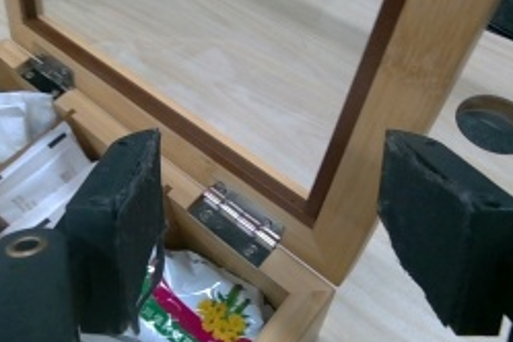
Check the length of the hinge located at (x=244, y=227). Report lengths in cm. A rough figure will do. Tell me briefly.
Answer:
Approximately 4 cm.
